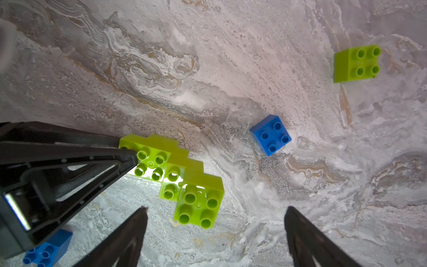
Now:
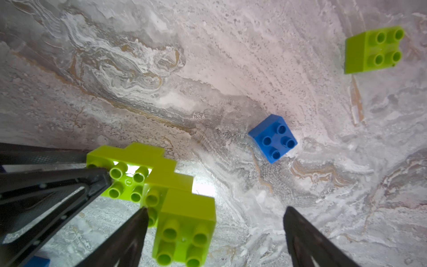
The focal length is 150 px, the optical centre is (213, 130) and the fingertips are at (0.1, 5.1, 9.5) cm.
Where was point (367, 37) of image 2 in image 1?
[350, 53]
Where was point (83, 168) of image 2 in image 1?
[118, 149]
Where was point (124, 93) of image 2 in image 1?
[148, 91]
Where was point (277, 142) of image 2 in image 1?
[273, 137]
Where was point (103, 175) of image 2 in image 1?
[132, 156]
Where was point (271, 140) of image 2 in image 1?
[268, 135]
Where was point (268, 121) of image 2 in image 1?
[266, 120]
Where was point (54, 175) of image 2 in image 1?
[99, 151]
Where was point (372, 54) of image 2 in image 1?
[354, 67]
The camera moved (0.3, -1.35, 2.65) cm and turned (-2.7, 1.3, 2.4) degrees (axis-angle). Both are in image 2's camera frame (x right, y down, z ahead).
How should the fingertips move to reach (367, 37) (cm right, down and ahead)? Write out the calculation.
Match in image 1: (350, 53)
Lens distortion: small
Corrected for the turn = (350, 53) rotated by (2.7, -1.3, -2.4) degrees = (344, 40)
Shift in x = 344 − 367 = -23 px
Pixels from centre = 344 − 213 = 131 px
Depth = (focal length × move right − pixels from centre × move ahead) / shift = (150 × 0.3 − 131 × 2.65) / (-23) = (45 − 347.15) / (-23) = -302.15 / (-23) = 13.1 cm
Right of the camera ≈ 13.5 cm
Down from the camera ≈ -7.6 cm
Offset = (right, down, depth) − fingertips = (13.5, -7.6, 13.1) − (0.1, 5.1, 9.5) = (13.4, -12.7, 3.6) cm
Would closing now pinch that exact spot? no
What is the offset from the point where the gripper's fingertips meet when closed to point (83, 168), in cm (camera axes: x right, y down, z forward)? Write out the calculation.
Match in image 1: (118, 149)
Lens distortion: small
Corrected for the turn = (118, 149) rotated by (2.7, -1.3, -2.4) degrees = (114, 146)
Shift in x = 114 − 83 = 31 px
Pixels from centre = 114 − 213 = -99 px
Depth = (focal length × move right − pixels from centre × move ahead) / shift = (150 × 0.3 − (-99) × 2.65) / 31 = (45 − (-262.35)) / 31 = 307.35 / 31 = 9.9 cm
Right of the camera = (x − centre x) × depth / focal length = (83 − 213) × 9.9 / 150 = -8.6 cm
Down from the camera = (y − centre y) × depth / focal length = (168 − 130) × 9.9 / 150 = 2.5 cm
Offset = (right, down, depth) − fingertips = (-8.6, 2.5, 9.9) − (0.1, 5.1, 9.5) = (-8.7, -2.6, 0.4) cm
Would closing now pinch that exact spot? no
